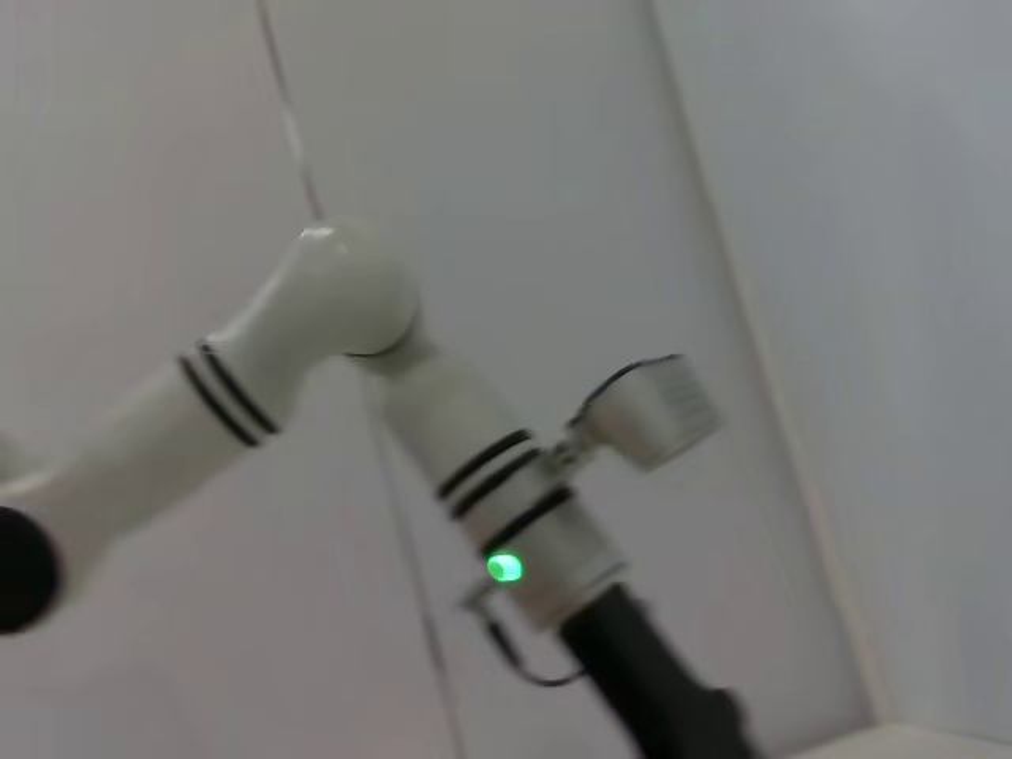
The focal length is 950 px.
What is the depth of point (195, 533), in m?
0.77
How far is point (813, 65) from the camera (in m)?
0.77
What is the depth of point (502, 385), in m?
0.85
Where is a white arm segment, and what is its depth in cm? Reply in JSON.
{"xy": [339, 296], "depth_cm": 44.8}
